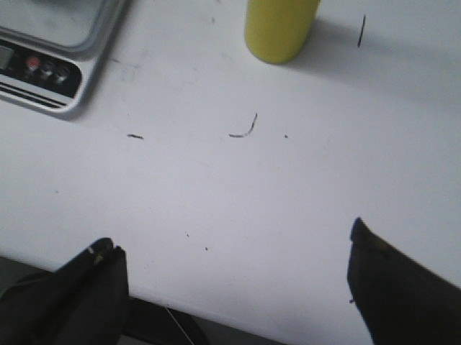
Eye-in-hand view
Of right or left, which half of the picture contains the part of the grey digital scale @ 53,39? Answer: left
To centre the grey digital scale @ 53,39 in the frame, would a left or right pan of the camera help? Answer: left
